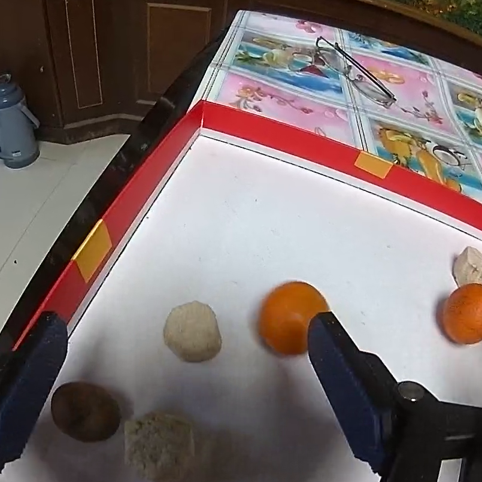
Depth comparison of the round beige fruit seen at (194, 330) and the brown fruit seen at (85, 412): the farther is the round beige fruit.
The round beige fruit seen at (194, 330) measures 0.022m across.
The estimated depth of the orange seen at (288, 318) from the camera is 0.132m.
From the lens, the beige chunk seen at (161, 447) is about 0.099m away.
